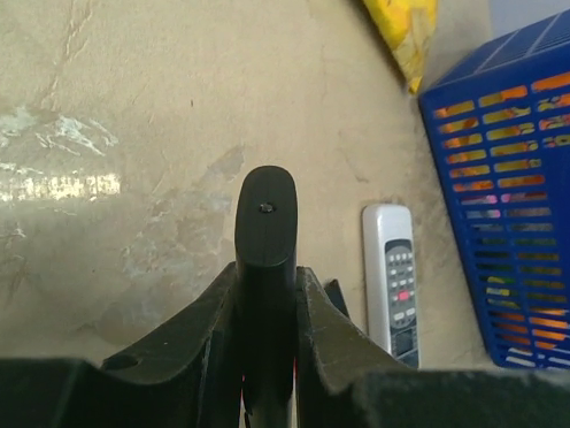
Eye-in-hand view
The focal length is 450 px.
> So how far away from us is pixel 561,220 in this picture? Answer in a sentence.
The distance from the camera to pixel 561,220 comes out to 0.380m.
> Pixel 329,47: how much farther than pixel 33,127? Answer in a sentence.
Along the depth axis, pixel 329,47 lies beyond pixel 33,127 by 0.147m.
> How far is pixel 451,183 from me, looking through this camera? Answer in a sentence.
The distance from the camera to pixel 451,183 is 0.435m.
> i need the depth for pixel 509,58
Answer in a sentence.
Looking through the camera, pixel 509,58 is about 0.372m away.
